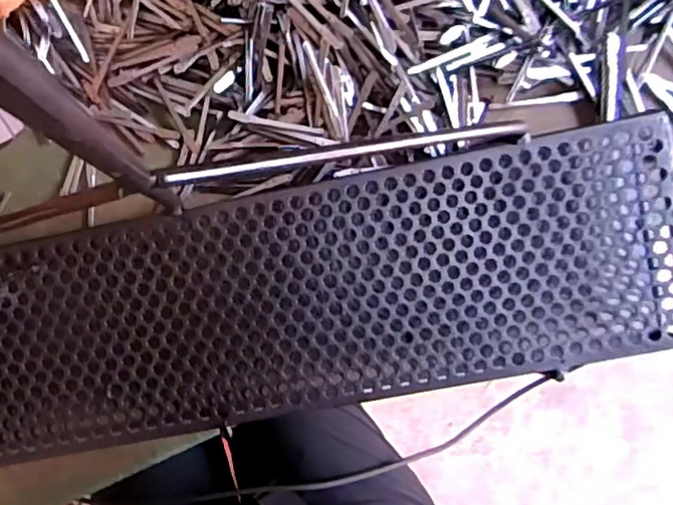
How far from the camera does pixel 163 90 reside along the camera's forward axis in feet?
1.397

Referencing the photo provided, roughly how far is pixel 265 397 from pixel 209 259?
9.6cm

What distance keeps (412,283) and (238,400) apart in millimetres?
132

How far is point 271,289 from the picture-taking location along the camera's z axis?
0.387m

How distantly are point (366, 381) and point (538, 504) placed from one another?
889 mm

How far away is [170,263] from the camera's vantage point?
375 millimetres

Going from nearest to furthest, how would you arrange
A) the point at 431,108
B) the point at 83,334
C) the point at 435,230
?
the point at 83,334 → the point at 435,230 → the point at 431,108

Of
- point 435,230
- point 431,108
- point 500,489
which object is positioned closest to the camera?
point 435,230

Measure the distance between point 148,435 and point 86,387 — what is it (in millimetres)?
51

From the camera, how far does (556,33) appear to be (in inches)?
18.13

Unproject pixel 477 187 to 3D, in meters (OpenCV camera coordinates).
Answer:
(0.082, -0.039, 0.408)

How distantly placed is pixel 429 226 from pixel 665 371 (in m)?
0.892

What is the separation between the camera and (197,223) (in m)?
0.377

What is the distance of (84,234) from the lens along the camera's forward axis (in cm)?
36.9

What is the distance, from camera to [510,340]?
1.357ft

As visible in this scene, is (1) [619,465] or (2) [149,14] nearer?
(2) [149,14]

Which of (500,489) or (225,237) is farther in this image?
(500,489)

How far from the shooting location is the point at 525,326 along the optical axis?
1.366 feet

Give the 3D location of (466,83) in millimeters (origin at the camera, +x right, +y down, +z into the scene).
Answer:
(83, -114, 455)

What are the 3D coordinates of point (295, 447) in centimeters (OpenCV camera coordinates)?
(-3.5, 16.0, 49.3)

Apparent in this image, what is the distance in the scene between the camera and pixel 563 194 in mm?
418

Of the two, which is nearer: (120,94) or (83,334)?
(83,334)

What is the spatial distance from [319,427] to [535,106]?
28.8cm
